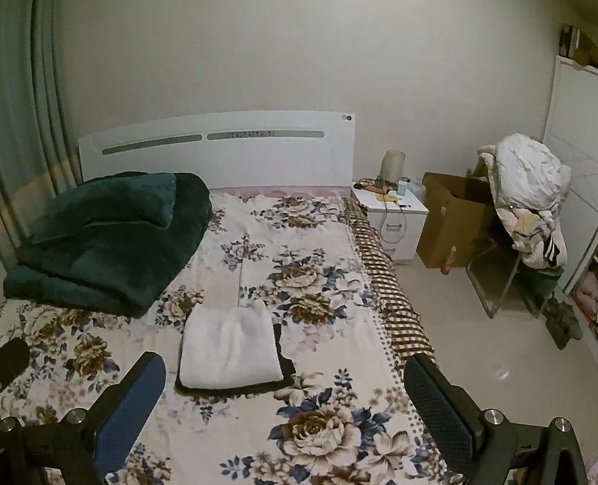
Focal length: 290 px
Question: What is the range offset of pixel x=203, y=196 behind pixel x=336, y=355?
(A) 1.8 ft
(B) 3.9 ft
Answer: A

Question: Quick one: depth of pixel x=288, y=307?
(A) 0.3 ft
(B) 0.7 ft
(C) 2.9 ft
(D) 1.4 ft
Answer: C

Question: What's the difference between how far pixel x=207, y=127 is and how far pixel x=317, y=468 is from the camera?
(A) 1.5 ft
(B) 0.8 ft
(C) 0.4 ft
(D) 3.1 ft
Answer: D

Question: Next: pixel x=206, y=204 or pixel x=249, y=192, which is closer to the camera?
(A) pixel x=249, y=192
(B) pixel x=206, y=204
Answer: B

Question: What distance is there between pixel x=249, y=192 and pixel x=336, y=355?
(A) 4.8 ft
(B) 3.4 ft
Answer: B

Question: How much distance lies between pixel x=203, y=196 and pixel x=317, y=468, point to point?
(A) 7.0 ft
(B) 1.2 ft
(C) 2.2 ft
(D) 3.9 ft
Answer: D

